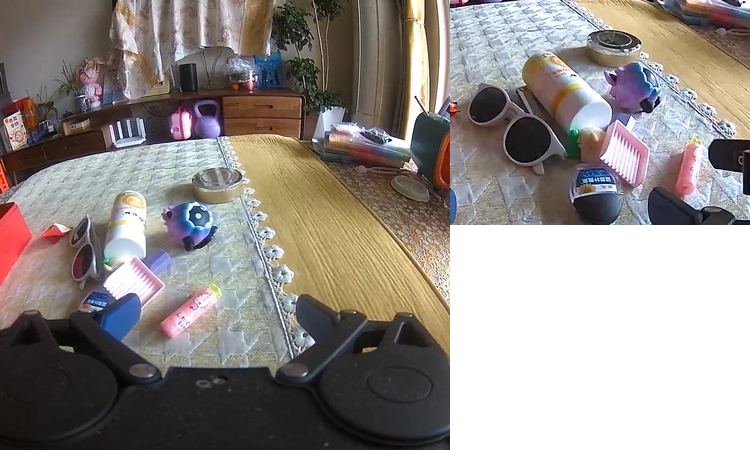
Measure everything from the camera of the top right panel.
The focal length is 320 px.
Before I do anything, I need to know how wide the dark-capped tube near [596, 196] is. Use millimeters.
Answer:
Around 40mm across.
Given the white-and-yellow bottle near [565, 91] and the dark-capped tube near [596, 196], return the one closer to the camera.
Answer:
It's the dark-capped tube.
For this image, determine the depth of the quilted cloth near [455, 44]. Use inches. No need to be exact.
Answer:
Its depth is about 18in.
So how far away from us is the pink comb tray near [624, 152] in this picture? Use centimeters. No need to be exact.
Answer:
About 26cm.
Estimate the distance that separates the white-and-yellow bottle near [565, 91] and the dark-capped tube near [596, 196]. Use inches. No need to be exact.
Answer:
Around 4in.
